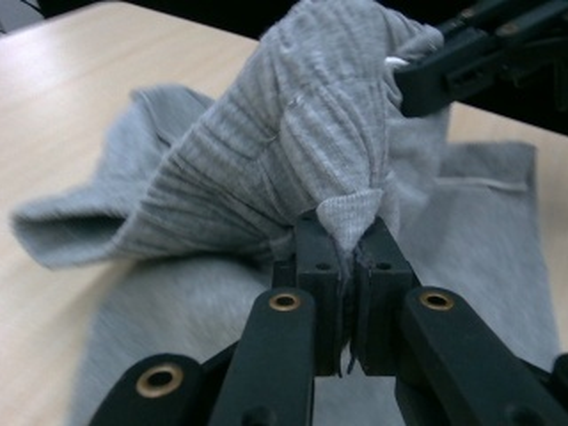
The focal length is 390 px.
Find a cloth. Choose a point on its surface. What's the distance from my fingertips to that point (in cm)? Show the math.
Where the fingertips would meet: at (338, 238), depth ~ 11.4 cm
Cloth: at (144, 217), depth ~ 16.1 cm
Ahead = object depth - fingertip depth = 16.1 - 11.4 = 4.7 cm
Right of the fingertips ~ -7.7 cm
Down from the fingertips ~ -0.6 cm
Straight-line distance = sqrt(ahead**2 + right**2 + down**2) = sqrt(4.7**2 + (-7.7)**2 + (-0.6)**2) = 9.0 cm
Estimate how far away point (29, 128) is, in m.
0.29
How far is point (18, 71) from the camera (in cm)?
34.1
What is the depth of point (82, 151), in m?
0.27
